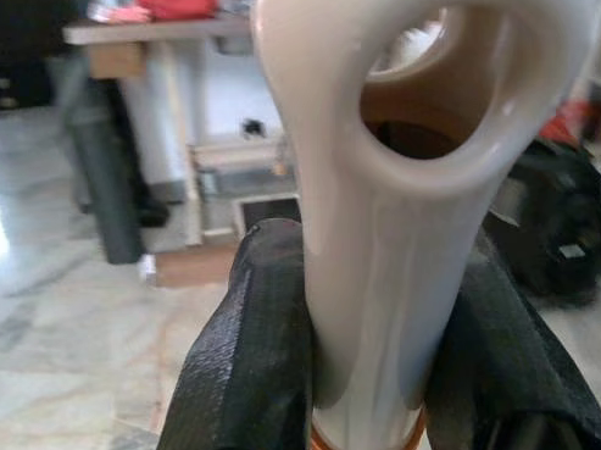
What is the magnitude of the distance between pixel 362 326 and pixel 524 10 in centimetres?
4.2

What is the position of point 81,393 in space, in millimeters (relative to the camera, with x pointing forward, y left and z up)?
(1105, 474, -364)

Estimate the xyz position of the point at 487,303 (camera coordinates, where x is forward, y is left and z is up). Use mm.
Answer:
(71, -27, -11)

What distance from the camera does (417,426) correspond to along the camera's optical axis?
0.283 ft

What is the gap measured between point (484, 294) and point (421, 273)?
1.9 centimetres

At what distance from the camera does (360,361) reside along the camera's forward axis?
0.069 m

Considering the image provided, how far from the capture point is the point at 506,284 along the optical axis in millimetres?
74

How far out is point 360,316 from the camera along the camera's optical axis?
6.3cm

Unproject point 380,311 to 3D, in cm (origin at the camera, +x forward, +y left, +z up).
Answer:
(6.2, -1.0, -1.1)

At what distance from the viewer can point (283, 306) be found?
6.8cm

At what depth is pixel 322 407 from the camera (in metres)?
0.080

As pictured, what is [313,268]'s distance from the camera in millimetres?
63

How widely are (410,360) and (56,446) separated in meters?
1.134

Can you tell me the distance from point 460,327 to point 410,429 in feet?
0.082

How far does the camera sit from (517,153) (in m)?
0.059

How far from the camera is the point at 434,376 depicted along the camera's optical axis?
75 millimetres

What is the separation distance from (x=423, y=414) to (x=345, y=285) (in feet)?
0.121
